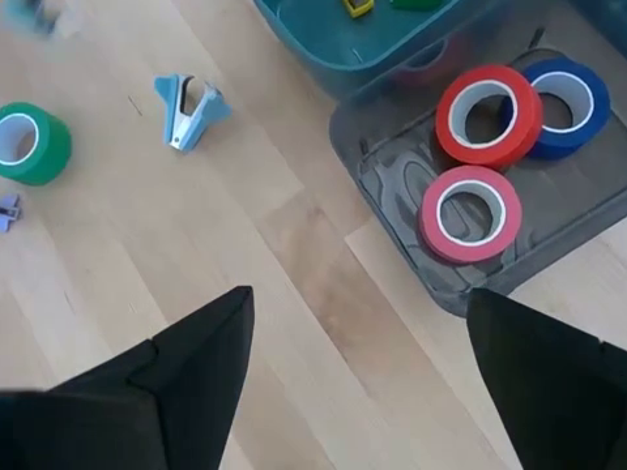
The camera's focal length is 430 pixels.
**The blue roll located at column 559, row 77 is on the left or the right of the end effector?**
I'd say right.

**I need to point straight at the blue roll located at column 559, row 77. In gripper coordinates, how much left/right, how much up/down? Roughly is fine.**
You'd move 6 inches to the right and 2 inches up.

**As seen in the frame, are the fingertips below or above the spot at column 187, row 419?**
The fingertips appear above the spot at column 187, row 419 in the frame.

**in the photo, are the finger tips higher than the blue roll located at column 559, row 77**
No.

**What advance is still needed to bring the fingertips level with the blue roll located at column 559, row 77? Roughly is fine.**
Roughly 8 inches.

